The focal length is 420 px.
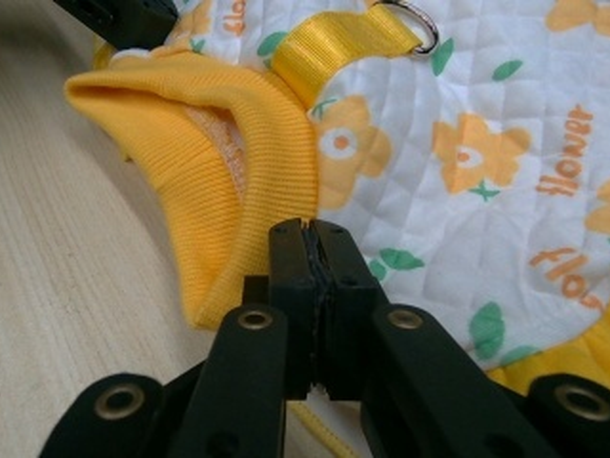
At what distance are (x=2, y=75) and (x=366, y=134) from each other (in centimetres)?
16.6

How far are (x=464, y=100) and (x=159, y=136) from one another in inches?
3.67

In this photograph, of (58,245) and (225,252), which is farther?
(58,245)

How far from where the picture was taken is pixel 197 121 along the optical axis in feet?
0.37

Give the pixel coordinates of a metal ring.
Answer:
(410, 23)

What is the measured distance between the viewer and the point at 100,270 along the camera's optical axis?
0.12m

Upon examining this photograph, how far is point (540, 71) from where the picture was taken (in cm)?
12.7

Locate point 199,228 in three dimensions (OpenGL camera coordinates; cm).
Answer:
(-2.6, 0.0, -9.9)

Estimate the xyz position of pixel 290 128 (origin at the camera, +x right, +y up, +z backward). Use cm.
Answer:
(-0.4, 2.3, -9.7)

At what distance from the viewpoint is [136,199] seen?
0.14 meters

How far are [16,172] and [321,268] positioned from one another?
0.13 m

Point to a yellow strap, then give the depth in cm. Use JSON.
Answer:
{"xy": [342, 44], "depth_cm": 12.2}

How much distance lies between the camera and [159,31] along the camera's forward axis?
5.88 inches

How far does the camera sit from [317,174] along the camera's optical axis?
3.77 inches

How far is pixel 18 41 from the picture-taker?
183mm

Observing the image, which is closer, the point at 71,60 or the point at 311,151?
the point at 311,151

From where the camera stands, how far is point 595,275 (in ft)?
0.32

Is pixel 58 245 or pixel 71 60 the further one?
pixel 71 60

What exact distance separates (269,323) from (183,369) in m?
0.06

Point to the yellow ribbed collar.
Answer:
(237, 144)
